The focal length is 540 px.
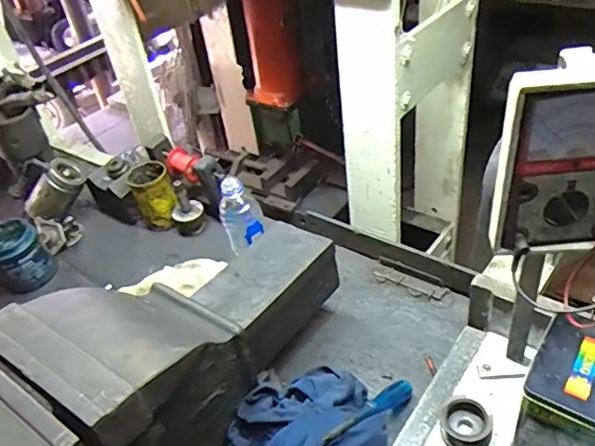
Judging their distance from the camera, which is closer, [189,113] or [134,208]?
[134,208]

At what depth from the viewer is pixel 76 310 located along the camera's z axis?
1.831ft

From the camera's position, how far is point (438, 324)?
31.60 inches

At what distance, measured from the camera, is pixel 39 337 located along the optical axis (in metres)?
0.515

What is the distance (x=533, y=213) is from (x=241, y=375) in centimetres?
36.7

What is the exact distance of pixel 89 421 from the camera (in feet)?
1.409

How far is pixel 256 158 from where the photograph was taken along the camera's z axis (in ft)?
4.641

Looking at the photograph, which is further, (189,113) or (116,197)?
(189,113)

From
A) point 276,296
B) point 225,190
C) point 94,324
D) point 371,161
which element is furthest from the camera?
point 371,161

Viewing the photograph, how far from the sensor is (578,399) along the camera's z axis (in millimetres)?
510

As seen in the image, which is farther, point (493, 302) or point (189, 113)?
point (189, 113)

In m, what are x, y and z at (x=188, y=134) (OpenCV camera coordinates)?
(-0.500, -0.409, 2.512)

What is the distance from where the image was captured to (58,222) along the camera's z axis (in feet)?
3.504

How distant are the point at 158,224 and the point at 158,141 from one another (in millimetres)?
162

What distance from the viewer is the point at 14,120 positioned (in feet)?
3.327

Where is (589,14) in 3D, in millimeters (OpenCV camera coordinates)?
(1239, -885, 2245)

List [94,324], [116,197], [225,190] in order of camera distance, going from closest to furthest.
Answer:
[94,324] < [225,190] < [116,197]

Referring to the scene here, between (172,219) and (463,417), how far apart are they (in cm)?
65.0

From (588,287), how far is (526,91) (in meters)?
0.992

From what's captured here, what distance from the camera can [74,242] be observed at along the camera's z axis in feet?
3.502

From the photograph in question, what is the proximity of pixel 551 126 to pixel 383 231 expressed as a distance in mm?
590

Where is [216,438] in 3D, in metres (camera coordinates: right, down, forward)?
(-0.094, 0.252, 0.626)

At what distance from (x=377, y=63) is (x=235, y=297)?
1.391ft
